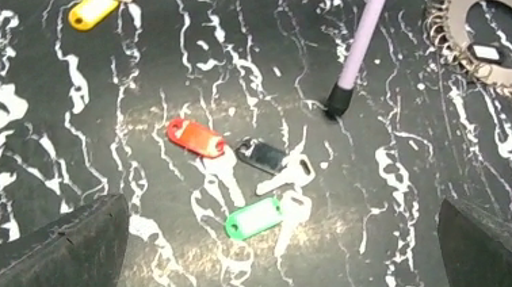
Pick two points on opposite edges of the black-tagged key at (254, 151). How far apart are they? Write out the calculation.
Physical span ≈ 4.3 cm
Edges: (237, 144), (284, 165)
Span in pixels = √((284 − 237)² + (165 − 144)²) = 51 px
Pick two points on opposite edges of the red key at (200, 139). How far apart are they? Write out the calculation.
Physical span ≈ 5.0 cm
Edges: (168, 124), (224, 151)
Span in pixels = √((224 − 168)² + (151 − 124)²) = 62 px
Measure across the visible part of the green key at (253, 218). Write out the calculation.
Physical span ≈ 4.6 cm
Edges: (227, 231), (280, 207)
Span in pixels = √((280 − 227)² + (231 − 207)²) = 58 px
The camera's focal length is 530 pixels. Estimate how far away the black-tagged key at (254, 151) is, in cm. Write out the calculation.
Depth = focal length × physical span / span in pixels = 530 × 4.3 / 51 = 44.7 cm
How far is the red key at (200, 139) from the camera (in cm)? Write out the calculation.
Depth = focal length × physical span / span in pixels = 530 × 5.0 / 62 = 42.7 cm
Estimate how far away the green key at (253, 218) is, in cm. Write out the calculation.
Depth = focal length × physical span / span in pixels = 530 × 4.6 / 58 = 42.0 cm
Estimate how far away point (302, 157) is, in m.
0.449
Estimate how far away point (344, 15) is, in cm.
52.4
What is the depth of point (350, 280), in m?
0.420
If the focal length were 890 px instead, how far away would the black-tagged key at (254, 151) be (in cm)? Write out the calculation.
Depth = focal length × physical span / span in pixels = 890 × 4.3 / 51 = 75.0 cm
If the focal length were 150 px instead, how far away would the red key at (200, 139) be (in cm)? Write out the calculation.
Depth = focal length × physical span / span in pixels = 150 × 5.0 / 62 = 12.1 cm
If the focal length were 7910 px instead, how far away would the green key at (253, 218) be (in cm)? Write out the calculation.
Depth = focal length × physical span / span in pixels = 7910 × 4.6 / 58 = 627.3 cm
